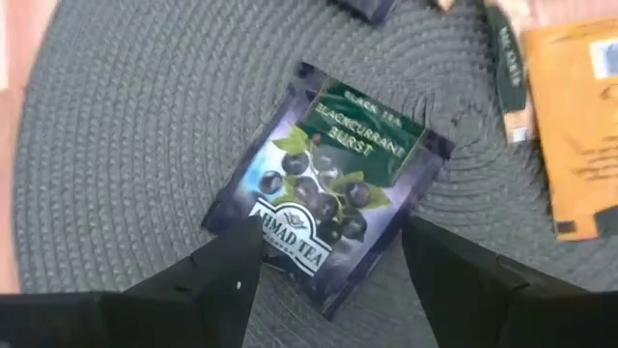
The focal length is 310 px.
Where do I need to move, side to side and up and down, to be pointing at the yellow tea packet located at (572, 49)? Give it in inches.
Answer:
3.2 inches to the right / 2.3 inches up
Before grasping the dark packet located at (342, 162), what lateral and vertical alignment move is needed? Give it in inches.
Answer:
0.1 inches to the right / 0.9 inches up
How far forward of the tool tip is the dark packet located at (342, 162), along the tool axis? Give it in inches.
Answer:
around 0.3 inches
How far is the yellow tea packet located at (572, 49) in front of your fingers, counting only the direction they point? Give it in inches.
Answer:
around 0.8 inches
